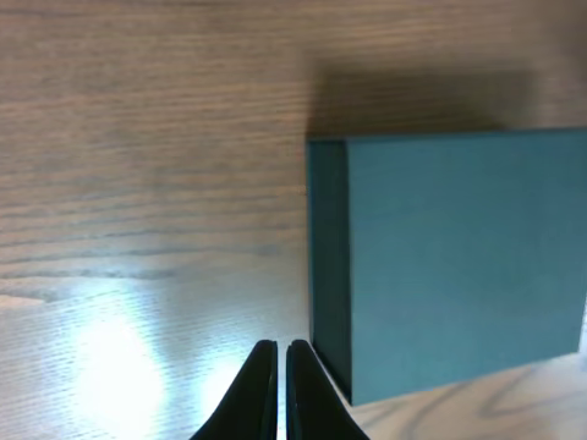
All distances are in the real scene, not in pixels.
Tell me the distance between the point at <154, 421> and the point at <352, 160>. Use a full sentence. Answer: The estimated distance from the point at <352, 160> to the point at <154, 421> is 26.7 cm.
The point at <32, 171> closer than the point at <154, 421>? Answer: yes
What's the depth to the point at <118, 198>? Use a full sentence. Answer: From where the picture was taken, the point at <118, 198> is about 28.5 cm away.
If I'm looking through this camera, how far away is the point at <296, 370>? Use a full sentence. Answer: Relative to the camera, the point at <296, 370> sits at a depth of 7.5 cm.
